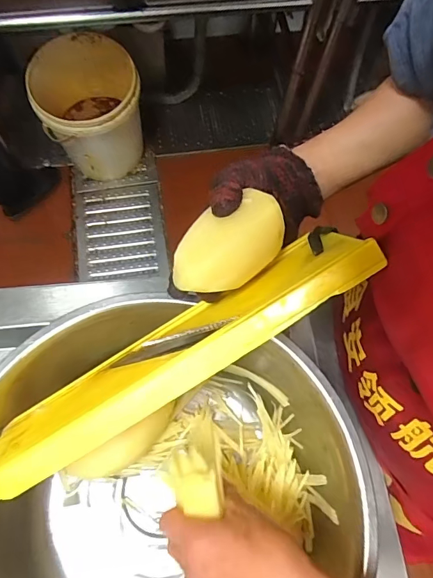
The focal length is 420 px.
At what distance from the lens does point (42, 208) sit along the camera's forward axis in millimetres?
1462

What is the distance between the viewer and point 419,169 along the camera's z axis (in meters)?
0.249

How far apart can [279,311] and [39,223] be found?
137.5cm

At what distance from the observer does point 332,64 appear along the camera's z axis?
1287 mm

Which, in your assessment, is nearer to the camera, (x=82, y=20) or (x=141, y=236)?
(x=82, y=20)

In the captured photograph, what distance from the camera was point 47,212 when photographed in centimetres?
147.4

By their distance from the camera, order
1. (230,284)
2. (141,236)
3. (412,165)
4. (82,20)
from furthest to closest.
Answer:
1. (141,236)
2. (82,20)
3. (230,284)
4. (412,165)

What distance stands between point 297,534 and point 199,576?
0.139 meters

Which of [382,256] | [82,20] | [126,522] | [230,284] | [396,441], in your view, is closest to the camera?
[382,256]

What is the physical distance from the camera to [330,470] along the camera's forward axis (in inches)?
16.44

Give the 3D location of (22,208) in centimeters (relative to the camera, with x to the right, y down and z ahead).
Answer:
(-66.9, -27.8, 142.4)

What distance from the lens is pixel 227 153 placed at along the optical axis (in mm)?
1626

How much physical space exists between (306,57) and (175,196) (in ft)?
2.043

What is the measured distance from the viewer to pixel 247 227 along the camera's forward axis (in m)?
0.332

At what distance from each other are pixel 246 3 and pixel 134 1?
51.3 cm

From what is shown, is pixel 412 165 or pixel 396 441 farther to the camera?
pixel 396 441

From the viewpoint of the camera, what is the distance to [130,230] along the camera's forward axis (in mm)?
1517

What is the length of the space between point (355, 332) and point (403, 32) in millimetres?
251

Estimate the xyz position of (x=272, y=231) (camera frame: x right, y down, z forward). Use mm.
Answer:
(45, -46, 339)

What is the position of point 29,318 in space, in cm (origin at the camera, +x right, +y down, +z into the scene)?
(-21.9, 3.5, 48.5)

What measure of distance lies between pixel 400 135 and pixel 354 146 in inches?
1.50

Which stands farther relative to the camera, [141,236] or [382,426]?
[141,236]

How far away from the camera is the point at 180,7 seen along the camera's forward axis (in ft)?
3.475
